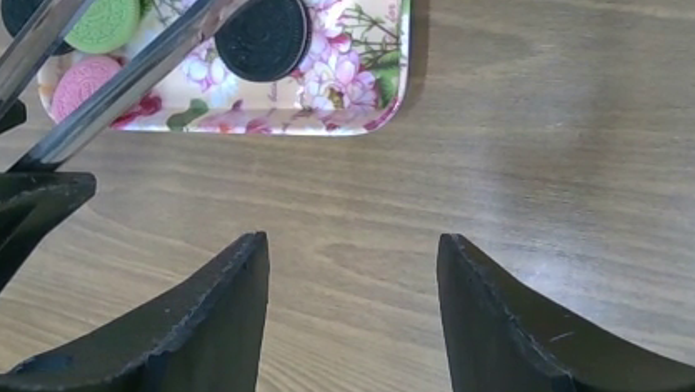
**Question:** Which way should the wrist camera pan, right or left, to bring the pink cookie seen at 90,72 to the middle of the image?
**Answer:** left

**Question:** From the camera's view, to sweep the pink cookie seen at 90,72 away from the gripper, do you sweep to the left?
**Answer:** yes

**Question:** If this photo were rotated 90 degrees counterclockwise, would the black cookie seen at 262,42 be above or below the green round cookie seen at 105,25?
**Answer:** above

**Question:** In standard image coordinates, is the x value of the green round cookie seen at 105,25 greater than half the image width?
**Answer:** no

